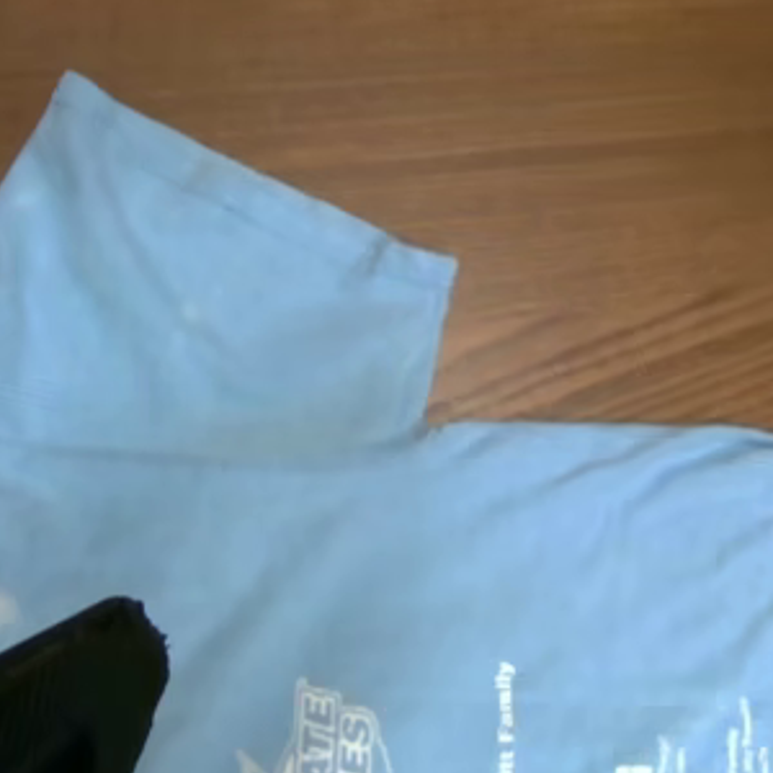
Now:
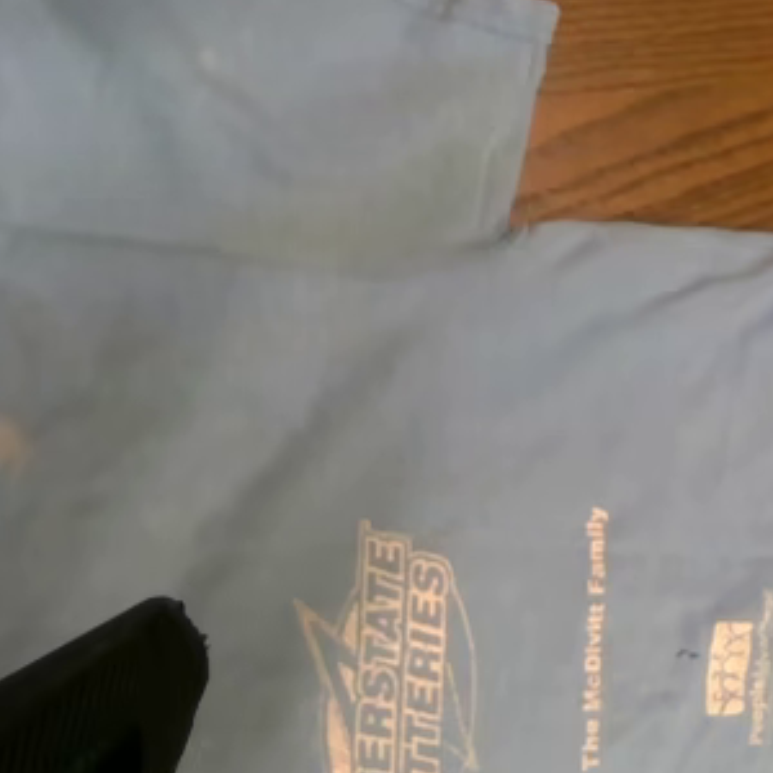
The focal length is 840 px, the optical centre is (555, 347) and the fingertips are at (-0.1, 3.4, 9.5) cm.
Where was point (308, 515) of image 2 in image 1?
[252, 673]
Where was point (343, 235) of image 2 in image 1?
[288, 439]
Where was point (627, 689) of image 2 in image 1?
out of view
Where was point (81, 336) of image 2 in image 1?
[75, 526]
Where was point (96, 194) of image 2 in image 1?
[96, 415]
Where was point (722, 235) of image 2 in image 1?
[601, 428]
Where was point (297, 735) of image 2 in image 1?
out of view
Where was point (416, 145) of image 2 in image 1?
[346, 368]
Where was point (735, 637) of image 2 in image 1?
out of view
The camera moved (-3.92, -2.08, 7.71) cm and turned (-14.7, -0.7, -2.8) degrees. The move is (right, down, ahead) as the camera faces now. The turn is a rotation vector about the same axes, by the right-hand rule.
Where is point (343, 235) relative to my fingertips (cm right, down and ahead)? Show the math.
Same point in image 1: (288, 439)
Lens distortion: small
With the camera's turn undone = (288, 439) rotated by (14.7, 0.7, 2.8) degrees = (299, 209)
Disparity in x = 299 - 343 = -44 px
Pixels from centre = 299 - 555 = -256 px
Depth = (focal length * move right - pixels from centre * move ahead) / disparity = (840 * (-3.92) - (-256) * 7.71) / (-44) = (-3292.8 - (-1973.76)) / (-44) = -1319.04 / (-44) = 30.0 cm
Right of the camera = (x - centre x) * depth / focal length = (343 - 555) * 30.0 / 840 = -7.6 cm
Down from the camera = (y - centre y) * depth / focal length = (235 - 347) * 30.0 / 840 = -4.0 cm
From the fingertips = (right, down, depth) - fingertips = (-7.6, -4.0, 30.0) - (-0.1, 3.4, 9.5) = (-7.5, -7.4, 20.5) cm
Between the fingers? no
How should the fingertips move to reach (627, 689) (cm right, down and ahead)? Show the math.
Same point in image 1: out of view, so can't triangulate
Depth by eye ~ 32.4 cm
Right of the camera = (x - centre x) * depth / focal length = (627 - 555) * 32.4 / 840 = 2.8 cm
Down from the camera = (y - centre y) * depth / focal length = (689 - 347) * 32.4 / 840 = 13.2 cm
From the fingertips = (right, down, depth) - fingertips = (2.8, 13.2, 32.4) - (-0.1, 3.4, 9.5) = (2.9, 9.8, 22.9) cm
Between the fingers? no
